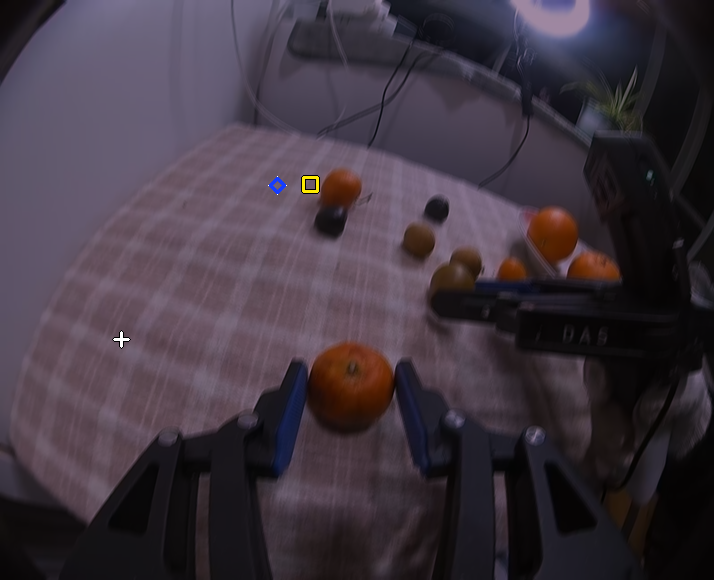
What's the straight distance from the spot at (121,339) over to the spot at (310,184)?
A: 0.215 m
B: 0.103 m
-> A: 0.215 m
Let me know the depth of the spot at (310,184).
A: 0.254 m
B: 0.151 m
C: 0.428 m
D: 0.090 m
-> A: 0.254 m
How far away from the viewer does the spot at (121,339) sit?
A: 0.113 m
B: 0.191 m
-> A: 0.113 m
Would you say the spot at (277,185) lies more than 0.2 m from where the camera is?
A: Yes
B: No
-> A: Yes
